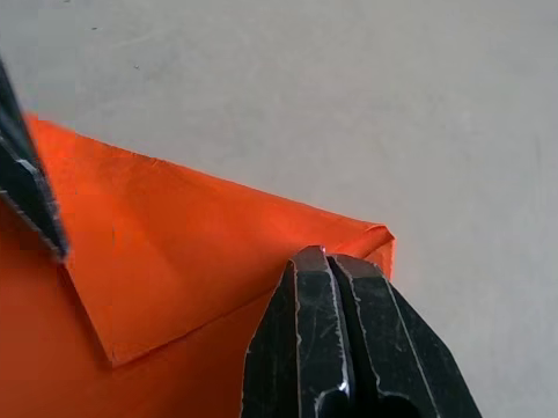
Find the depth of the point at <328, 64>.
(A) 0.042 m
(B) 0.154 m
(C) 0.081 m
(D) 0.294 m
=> (B) 0.154 m
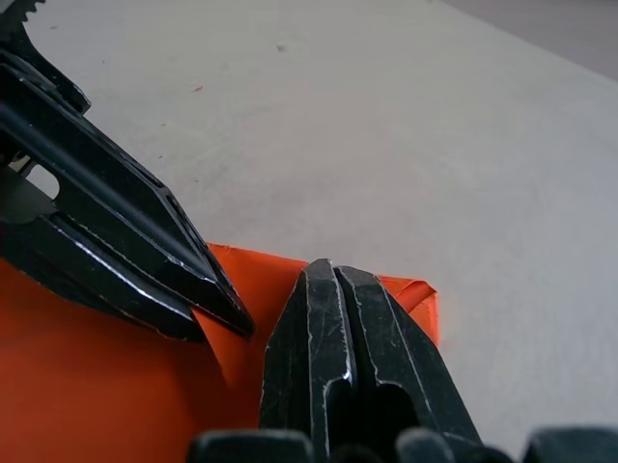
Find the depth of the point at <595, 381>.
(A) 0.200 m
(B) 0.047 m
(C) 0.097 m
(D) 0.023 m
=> (C) 0.097 m
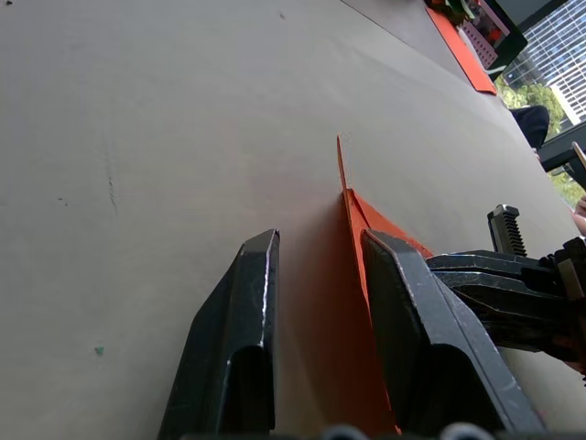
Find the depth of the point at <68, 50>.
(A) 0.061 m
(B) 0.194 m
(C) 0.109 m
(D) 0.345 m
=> (C) 0.109 m
